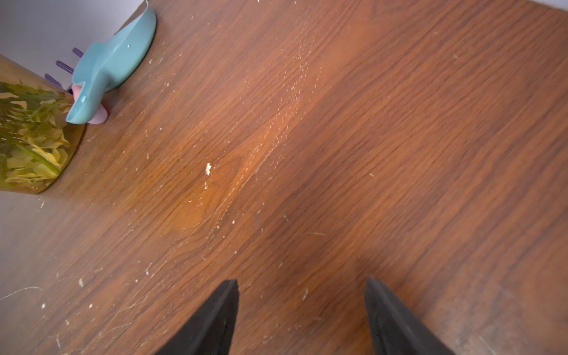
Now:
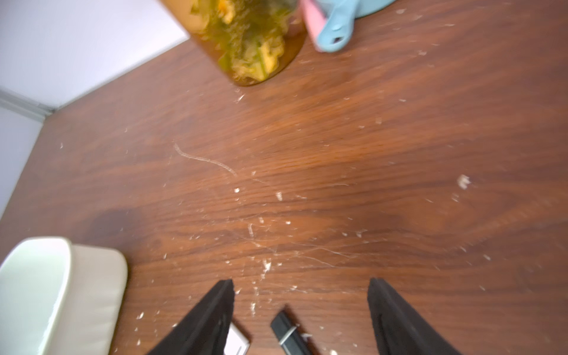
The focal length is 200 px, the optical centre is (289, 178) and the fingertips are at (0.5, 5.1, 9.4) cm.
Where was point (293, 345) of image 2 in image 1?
out of view
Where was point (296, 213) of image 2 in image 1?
[96, 290]
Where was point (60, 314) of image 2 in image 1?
out of view
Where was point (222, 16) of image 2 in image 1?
out of view
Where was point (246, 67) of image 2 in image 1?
[26, 173]
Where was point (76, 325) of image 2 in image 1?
out of view
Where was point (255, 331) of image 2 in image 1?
out of view
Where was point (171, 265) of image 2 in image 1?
out of view
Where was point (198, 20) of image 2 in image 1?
out of view
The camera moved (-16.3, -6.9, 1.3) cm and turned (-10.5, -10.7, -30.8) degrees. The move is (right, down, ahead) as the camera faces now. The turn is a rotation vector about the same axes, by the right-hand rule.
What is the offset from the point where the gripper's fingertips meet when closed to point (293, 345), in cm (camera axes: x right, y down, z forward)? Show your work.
Match in image 1: out of view, so can't triangulate
Estimated depth ~ 16.6 cm
Right of the camera ~ 0.2 cm
Down from the camera ~ 13.0 cm
Offset = (right, down, depth) - fingertips = (0.2, 13.0, 16.6) - (0.5, 5.1, 9.4) = (-0.3, 7.9, 7.2) cm
Between the fingers? no
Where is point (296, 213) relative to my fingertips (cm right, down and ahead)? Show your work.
Match in image 1: (96, 290)
Lens distortion: small
Corrected for the turn = (96, 290) rotated by (10.5, 10.7, 30.8) degrees = (147, 152)
Disparity in x = 147 - 296 = -149 px
Pixels from centre = 147 - 289 = -142 px
Depth = (focal length * move right - pixels from centre * move ahead) / disparity = (200 * (-16.3) - (-142) * 1.3) / (-149) = (-3260 - (-184.6)) / (-149) = -3075.4 / (-149) = 20.6 cm
Right of the camera ~ 0.7 cm
Down from the camera ~ 3.4 cm
Offset = (right, down, depth) - fingertips = (0.7, 3.4, 20.6) - (0.5, 5.1, 9.4) = (0.2, -1.7, 11.2) cm
Between the fingers? no
